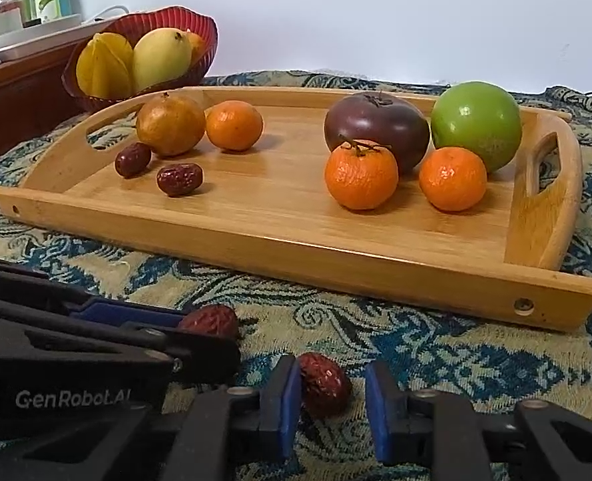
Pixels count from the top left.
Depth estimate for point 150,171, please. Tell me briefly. Roughly 35.1 cm from the viewpoint.
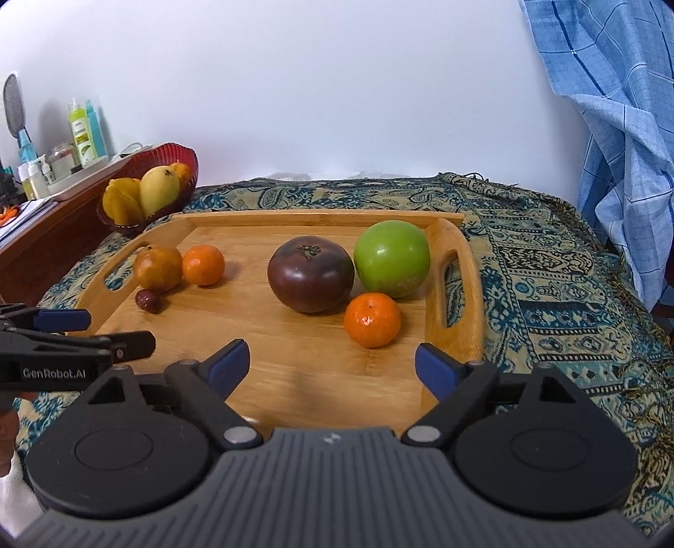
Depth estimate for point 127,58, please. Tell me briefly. Roughly 53.6 cm from the viewpoint.
